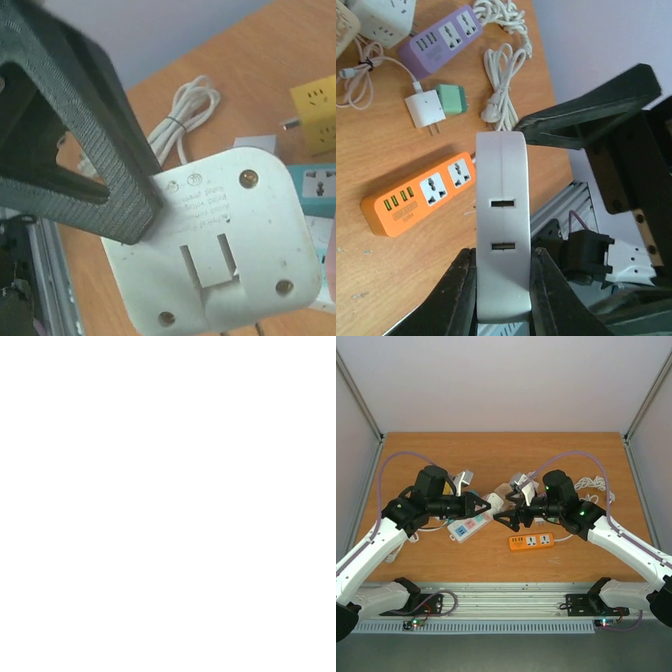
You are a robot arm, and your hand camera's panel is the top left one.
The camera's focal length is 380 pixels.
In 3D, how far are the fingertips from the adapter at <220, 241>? 0.027 metres
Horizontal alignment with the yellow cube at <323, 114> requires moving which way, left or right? Right
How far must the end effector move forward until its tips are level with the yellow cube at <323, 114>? 0.306 metres
